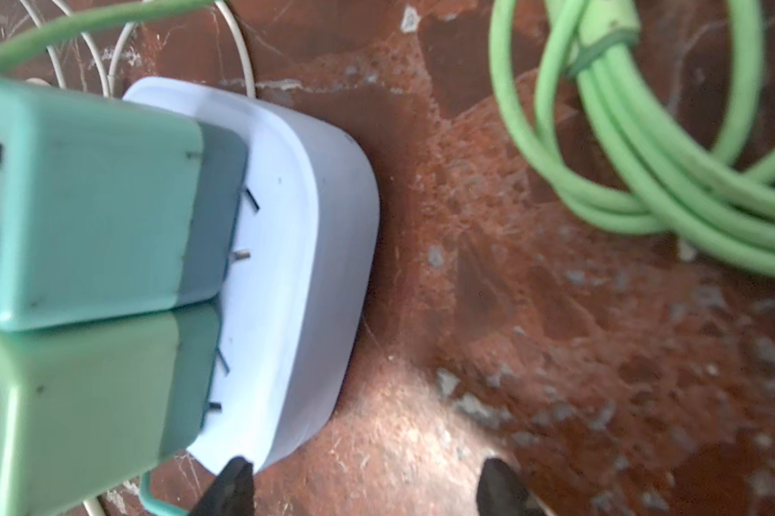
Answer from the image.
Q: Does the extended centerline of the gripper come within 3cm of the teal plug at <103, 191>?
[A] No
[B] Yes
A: A
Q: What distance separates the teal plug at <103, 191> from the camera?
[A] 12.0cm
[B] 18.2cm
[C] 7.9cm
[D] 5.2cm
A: C
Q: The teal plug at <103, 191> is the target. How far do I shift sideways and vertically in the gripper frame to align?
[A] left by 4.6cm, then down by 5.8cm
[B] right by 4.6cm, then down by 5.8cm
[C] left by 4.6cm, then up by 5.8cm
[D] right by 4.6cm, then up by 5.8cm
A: C
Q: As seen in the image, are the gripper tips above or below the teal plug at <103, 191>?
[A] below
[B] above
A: A
